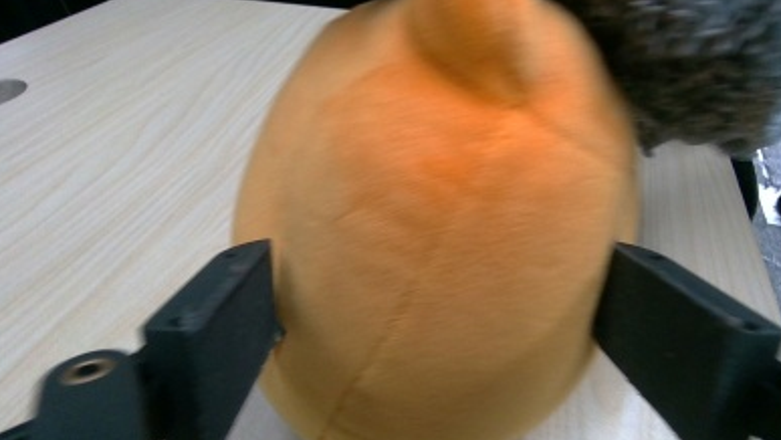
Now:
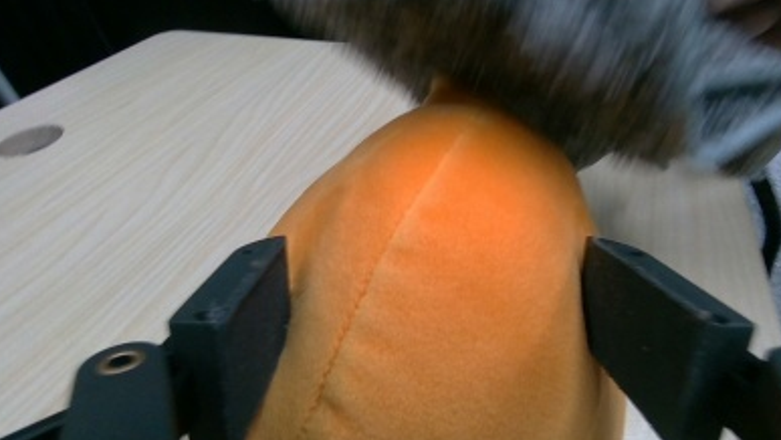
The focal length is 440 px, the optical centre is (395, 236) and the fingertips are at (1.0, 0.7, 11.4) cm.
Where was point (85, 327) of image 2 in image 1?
[44, 292]
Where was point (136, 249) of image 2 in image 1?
[112, 202]
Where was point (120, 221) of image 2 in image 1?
[94, 175]
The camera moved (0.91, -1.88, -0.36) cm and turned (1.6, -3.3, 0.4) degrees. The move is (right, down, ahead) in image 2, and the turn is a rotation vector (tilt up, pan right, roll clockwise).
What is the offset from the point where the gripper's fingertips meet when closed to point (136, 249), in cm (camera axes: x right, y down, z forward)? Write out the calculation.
Match in image 1: (112, 202)
Lens distortion: small
Without the rotation = (112, 202) rotated by (-1.6, 3.3, -0.4) degrees = (147, 217)
Disparity in y = 217 - 249 = -32 px
Pixels from centre = 217 - 236 = -19 px
Depth = (focal length · move down - pixels from centre · move ahead) / disparity = (440 · (-1.88) - (-19) · (-0.36)) / (-32) = (-827.2 - 6.84) / (-32) = -834.04 / (-32) = 26.1 cm
Right of the camera = (x - centre x) · depth / focal length = (136 - 395) · 26.1 / 440 = -15.4 cm
Down from the camera = (y - centre y) · depth / focal length = (249 - 236) · 26.1 / 440 = 0.8 cm
From the fingertips = (right, down, depth) - fingertips = (-15.4, 0.8, 26.1) - (1.0, 0.7, 11.4) = (-16.4, 0.1, 14.7) cm
Would the fingertips close on that exact spot? no
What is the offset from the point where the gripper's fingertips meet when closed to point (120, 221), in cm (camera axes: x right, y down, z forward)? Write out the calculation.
Match in image 1: (94, 175)
Lens distortion: small
Without the rotation = (94, 175) rotated by (-1.6, 3.3, -0.4) degrees = (130, 191)
Disparity in y = 191 - 221 = -30 px
Pixels from centre = 191 - 236 = -45 px
Depth = (focal length · move down - pixels from centre · move ahead) / disparity = (440 · (-1.88) - (-45) · (-0.36)) / (-30) = (-827.2 - 16.2) / (-30) = -843.4 / (-30) = 28.1 cm
Right of the camera ≈ -17.8 cm
Down from the camera ≈ -1.0 cm
From the fingertips = (right, down, depth) - fingertips = (-17.8, -1.0, 28.1) - (1.0, 0.7, 11.4) = (-18.8, -1.7, 16.7) cm
Would the fingertips close on that exact spot? no
